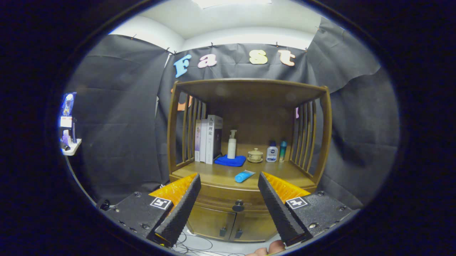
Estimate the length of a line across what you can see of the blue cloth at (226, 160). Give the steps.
Actual span ≈ 14.7 cm
Endpoints: (215, 160), (244, 161)
Span in pixels = √((244 − 215)² + (161 − 160)²) = 29 px
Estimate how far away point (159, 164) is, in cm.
107.4
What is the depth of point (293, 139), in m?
0.58
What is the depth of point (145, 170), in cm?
89.7
